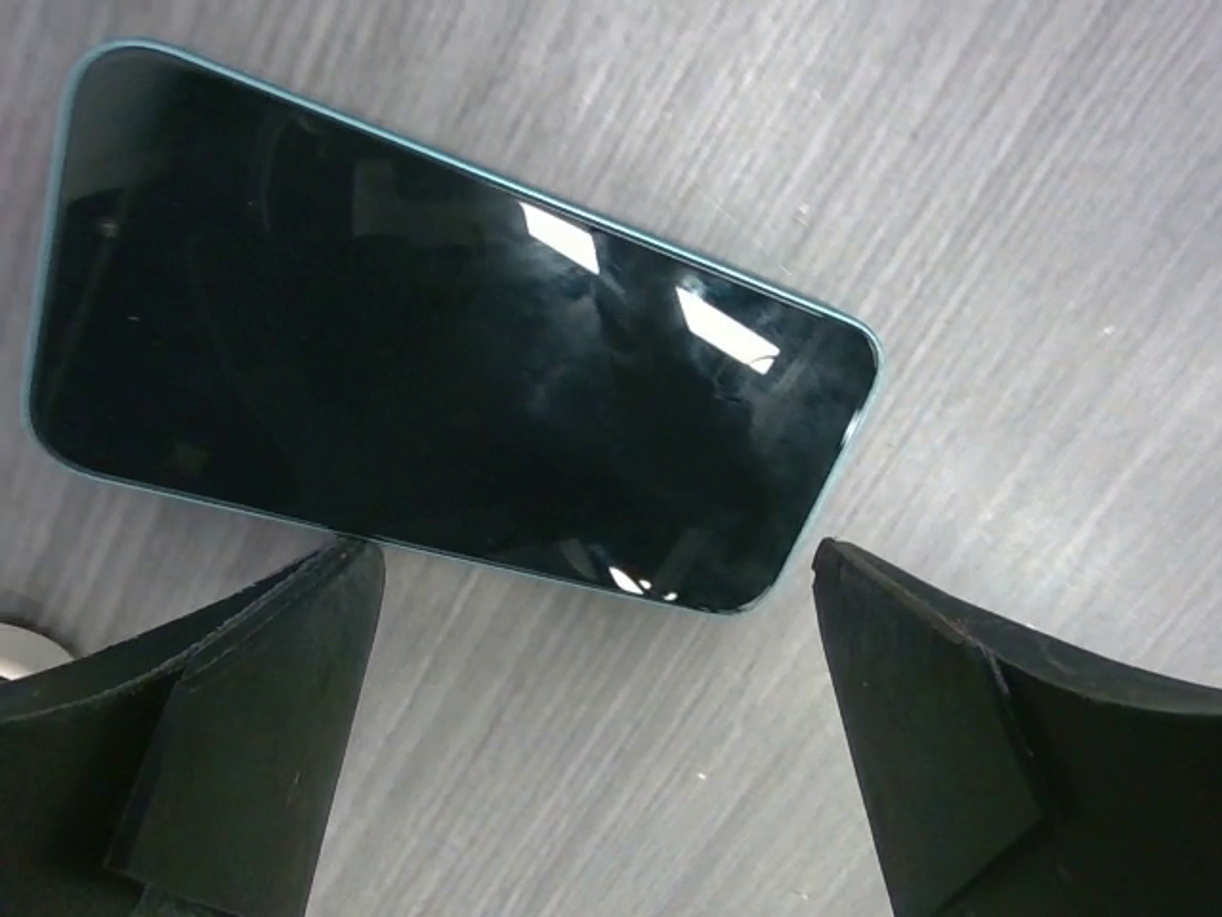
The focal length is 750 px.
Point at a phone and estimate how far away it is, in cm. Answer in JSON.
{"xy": [312, 319], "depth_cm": 12.8}
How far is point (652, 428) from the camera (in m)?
0.15
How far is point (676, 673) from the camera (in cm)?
18.0
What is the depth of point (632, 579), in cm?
16.1
